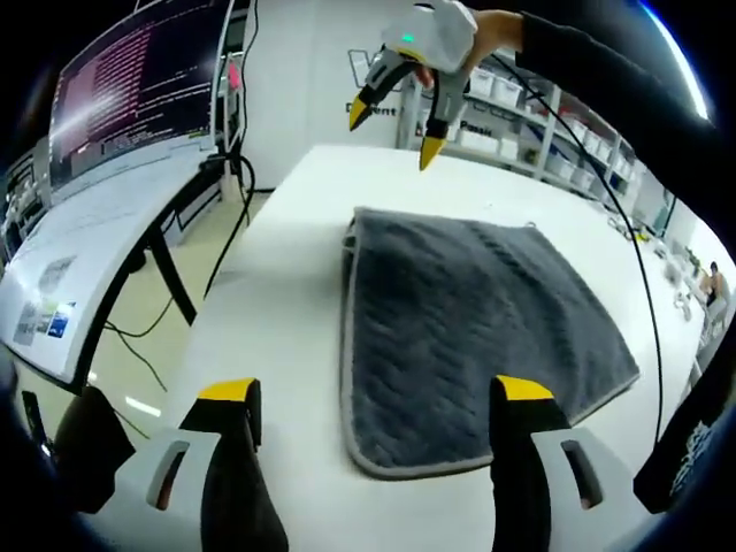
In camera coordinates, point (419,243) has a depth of 30 centimetres.
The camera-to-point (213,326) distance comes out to 18 centimetres.
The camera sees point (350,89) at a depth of 200 centimetres.
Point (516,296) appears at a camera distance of 24 centimetres.
